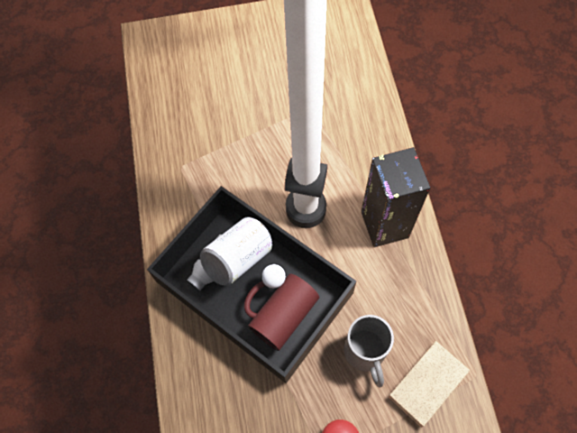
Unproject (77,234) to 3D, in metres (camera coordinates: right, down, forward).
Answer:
(-0.633, 0.053, 1.848)

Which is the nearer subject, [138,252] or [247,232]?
[247,232]

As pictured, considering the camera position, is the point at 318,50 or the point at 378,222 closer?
the point at 318,50

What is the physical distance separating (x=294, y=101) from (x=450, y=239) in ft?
3.729

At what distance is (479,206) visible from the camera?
6.075 feet

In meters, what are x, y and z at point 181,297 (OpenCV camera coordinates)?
(-0.181, 0.137, 1.049)

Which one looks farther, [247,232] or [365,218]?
[365,218]

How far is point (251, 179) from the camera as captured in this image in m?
1.208

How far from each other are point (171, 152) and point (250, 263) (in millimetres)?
333

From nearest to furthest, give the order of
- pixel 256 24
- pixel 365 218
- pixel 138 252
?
pixel 365 218
pixel 256 24
pixel 138 252

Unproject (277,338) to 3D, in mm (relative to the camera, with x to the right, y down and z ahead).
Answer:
(-19, 202, 1023)

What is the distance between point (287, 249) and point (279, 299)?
130 millimetres

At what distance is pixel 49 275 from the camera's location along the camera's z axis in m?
1.798

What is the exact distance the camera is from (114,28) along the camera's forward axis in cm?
214.9

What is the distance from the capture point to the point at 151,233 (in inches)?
46.12

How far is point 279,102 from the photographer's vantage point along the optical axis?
1.280m

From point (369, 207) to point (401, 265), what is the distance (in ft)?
0.424

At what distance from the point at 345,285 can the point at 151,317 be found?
0.353 meters

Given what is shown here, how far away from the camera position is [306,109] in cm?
80.7

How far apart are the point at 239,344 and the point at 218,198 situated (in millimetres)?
268

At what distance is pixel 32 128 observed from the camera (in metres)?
1.997

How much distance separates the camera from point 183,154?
4.057 feet

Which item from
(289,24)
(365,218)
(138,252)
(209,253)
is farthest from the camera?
(138,252)
